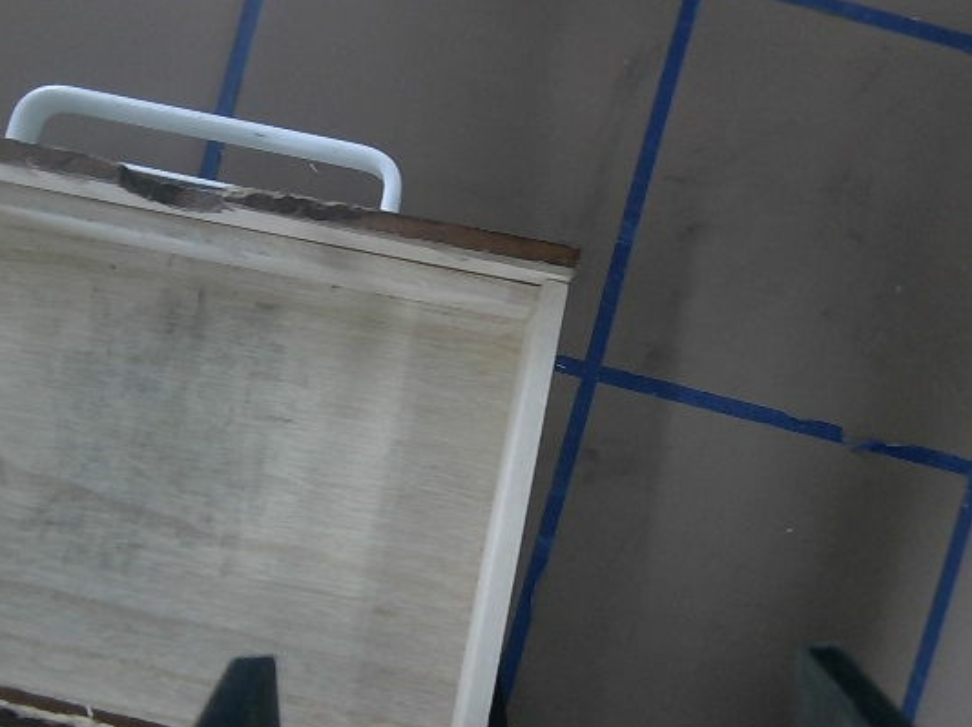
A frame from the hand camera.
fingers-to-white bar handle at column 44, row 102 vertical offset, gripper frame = 145 mm up
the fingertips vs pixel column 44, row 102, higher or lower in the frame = lower
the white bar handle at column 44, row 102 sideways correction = 189 mm left
